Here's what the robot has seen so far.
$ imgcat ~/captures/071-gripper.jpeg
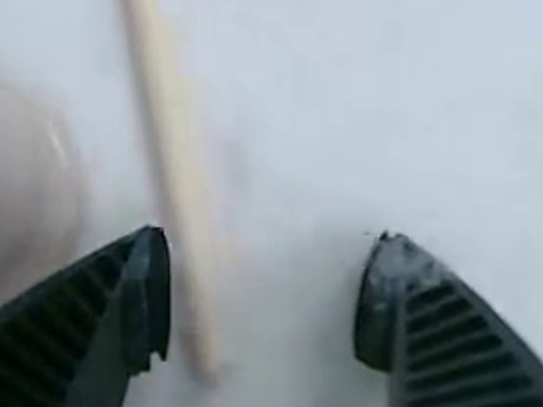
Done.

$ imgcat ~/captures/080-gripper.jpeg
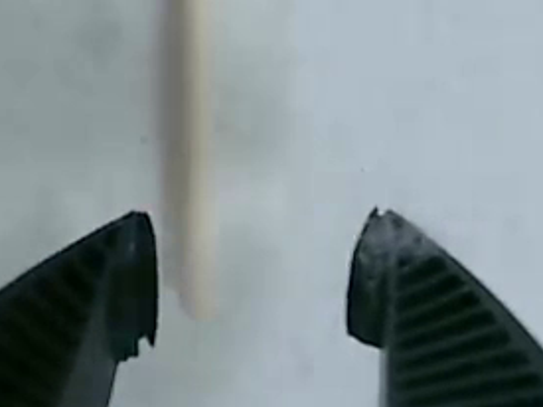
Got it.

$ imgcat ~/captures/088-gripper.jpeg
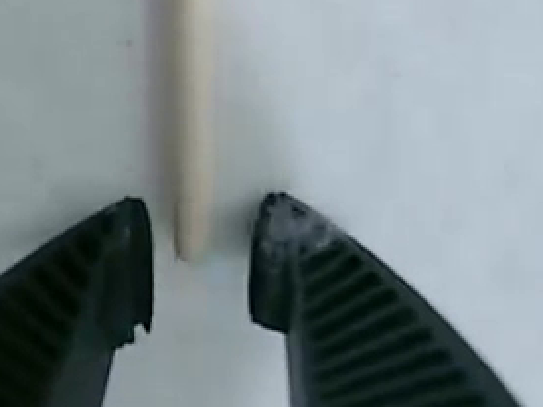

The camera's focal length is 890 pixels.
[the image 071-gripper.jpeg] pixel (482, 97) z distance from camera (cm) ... 14.9
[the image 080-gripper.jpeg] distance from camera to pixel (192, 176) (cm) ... 14.7
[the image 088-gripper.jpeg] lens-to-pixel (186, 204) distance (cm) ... 13.8
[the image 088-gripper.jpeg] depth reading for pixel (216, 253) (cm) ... 14.3
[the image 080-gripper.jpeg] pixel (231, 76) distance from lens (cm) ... 14.4
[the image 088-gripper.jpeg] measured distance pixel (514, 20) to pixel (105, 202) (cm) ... 6.7
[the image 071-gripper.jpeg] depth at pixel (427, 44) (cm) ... 15.1
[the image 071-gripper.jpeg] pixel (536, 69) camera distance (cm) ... 14.9
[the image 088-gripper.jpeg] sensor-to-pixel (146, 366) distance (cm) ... 14.9
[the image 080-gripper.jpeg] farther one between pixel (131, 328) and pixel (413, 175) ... pixel (413, 175)
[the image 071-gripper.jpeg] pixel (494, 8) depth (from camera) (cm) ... 15.1
